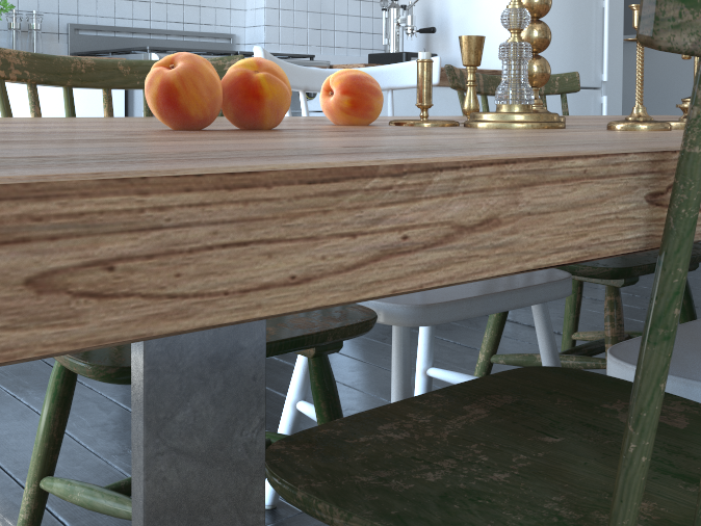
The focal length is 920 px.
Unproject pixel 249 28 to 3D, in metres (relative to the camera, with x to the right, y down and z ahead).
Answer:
(-0.42, -0.97, 3.74)

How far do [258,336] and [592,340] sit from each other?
5.60 feet

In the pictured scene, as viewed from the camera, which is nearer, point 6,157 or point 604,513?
point 6,157

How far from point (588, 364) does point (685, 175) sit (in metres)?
1.37

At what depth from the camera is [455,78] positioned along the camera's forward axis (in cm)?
190

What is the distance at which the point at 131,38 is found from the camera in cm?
344

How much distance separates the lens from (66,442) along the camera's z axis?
82.5 inches

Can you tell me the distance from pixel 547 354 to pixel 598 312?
171cm

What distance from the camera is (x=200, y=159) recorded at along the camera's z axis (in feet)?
1.44

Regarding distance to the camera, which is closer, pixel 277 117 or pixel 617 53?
pixel 277 117

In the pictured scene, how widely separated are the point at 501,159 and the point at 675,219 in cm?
12

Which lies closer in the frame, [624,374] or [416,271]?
[416,271]

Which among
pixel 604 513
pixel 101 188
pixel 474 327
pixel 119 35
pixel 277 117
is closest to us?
pixel 101 188

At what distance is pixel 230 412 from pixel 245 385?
18 millimetres

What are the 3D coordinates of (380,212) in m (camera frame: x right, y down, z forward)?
(0.01, -0.02, 0.42)

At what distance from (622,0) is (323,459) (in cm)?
381

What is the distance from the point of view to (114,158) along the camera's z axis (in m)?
0.46

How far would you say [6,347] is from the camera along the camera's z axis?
319 mm

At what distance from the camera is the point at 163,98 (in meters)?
0.98

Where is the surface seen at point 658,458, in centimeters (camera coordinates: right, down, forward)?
(26, 17, 80)

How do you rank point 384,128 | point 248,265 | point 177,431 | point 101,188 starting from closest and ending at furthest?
1. point 101,188
2. point 248,265
3. point 177,431
4. point 384,128

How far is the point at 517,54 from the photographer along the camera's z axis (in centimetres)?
121

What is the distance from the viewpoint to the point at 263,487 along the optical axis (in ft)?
1.92
